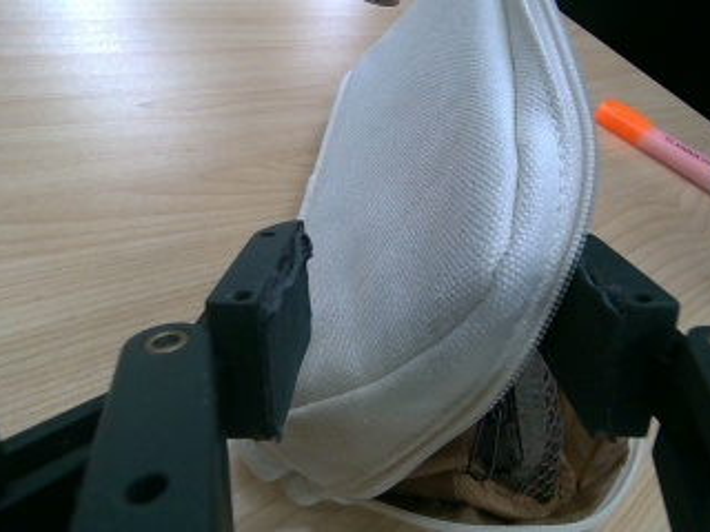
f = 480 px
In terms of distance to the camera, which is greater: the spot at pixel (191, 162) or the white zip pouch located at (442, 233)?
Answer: spot at pixel (191, 162)
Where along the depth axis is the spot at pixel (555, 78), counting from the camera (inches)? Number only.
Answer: 3.6
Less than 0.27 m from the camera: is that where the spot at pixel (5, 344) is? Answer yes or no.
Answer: yes
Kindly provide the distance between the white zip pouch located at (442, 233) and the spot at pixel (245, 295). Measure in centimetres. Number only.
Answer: 4.0
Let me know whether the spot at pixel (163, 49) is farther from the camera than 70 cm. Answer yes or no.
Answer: no
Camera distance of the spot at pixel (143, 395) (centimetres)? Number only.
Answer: 6.4
